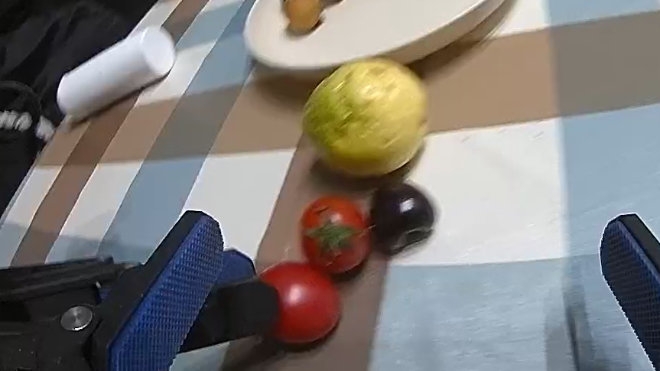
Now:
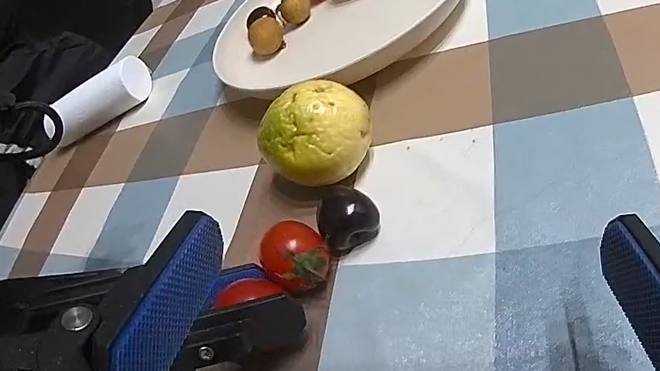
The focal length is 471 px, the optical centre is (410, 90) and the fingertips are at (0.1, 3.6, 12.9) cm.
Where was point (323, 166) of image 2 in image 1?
[377, 155]
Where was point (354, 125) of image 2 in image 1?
[415, 112]
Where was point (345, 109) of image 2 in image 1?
[406, 94]
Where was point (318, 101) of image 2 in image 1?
[374, 84]
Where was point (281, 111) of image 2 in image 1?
[332, 93]
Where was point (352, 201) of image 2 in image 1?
[408, 197]
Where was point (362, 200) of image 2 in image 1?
[419, 195]
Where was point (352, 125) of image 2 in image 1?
[413, 112]
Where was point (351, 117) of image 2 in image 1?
[412, 103]
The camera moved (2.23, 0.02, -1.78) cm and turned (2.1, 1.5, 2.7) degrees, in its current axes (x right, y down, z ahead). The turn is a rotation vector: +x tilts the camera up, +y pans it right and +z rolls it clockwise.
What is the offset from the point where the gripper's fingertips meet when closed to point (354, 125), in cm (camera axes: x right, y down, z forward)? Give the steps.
Match in image 1: (415, 112)
Lens distortion: small
With the camera's turn undone = (415, 112) rotated by (-2.1, -1.5, -2.7) degrees = (404, 129)
Disparity in x = 404 - 354 = 50 px
Pixels from centre = 404 - 410 = -6 px
Depth = (focal length · move right - pixels from centre · move ahead) / disparity = (471 · 2.23 - (-6) · (-1.78)) / 50 = (1050.33 - 10.68) / 50 = 1039.65 / 50 = 20.8 cm
Right of the camera = (x - centre x) · depth / focal length = (354 - 410) · 20.8 / 471 = -2.5 cm
Down from the camera = (y - centre y) · depth / focal length = (125 - 90) · 20.8 / 471 = 1.5 cm
From the fingertips = (right, down, depth) - fingertips = (-2.5, 1.5, 20.8) - (0.1, 3.6, 12.9) = (-2.6, -2.1, 7.9) cm
Between the fingers? no
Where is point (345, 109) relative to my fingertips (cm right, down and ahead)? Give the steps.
Match in image 1: (406, 94)
Lens distortion: small
With the camera's turn undone = (406, 94) rotated by (-2.1, -1.5, -2.7) degrees = (394, 112)
Disparity in x = 394 - 345 = 49 px
Pixels from centre = 394 - 410 = -16 px
Depth = (focal length · move right - pixels from centre · move ahead) / disparity = (471 · 2.23 - (-16) · (-1.78)) / 49 = (1050.33 - 28.48) / 49 = 1021.85 / 49 = 20.9 cm
Right of the camera = (x - centre x) · depth / focal length = (345 - 410) · 20.9 / 471 = -2.9 cm
Down from the camera = (y - centre y) · depth / focal length = (109 - 90) · 20.9 / 471 = 0.8 cm
From the fingertips = (right, down, depth) - fingertips = (-2.9, 0.8, 20.9) - (0.1, 3.6, 12.9) = (-3.0, -2.8, 8.0) cm
Between the fingers? no
